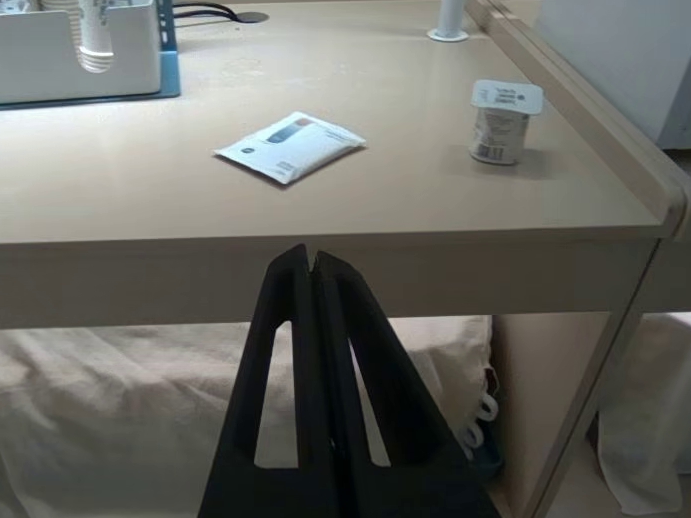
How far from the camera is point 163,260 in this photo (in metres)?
0.542

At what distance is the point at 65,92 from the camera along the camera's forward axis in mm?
738

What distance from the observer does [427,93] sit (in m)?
0.806

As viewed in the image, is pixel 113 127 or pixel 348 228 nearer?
pixel 348 228

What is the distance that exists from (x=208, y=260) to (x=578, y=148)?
0.397m

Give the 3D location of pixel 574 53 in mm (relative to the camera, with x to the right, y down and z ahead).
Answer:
(265, -241, 827)

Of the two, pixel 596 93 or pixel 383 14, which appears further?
pixel 383 14

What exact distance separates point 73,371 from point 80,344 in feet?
0.125

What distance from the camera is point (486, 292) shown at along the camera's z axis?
614 mm

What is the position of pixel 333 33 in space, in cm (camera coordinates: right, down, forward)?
(-2.1, -32.7, 97.7)

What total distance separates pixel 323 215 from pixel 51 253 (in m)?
0.235

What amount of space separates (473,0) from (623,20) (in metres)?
0.368

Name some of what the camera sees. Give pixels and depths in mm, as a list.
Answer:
- cup (505, 122): 639 mm

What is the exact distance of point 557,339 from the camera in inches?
30.45

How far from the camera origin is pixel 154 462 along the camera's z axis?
0.843 metres

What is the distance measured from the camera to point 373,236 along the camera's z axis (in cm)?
55.9

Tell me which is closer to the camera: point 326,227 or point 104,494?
point 326,227

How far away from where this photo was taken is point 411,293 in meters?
0.602
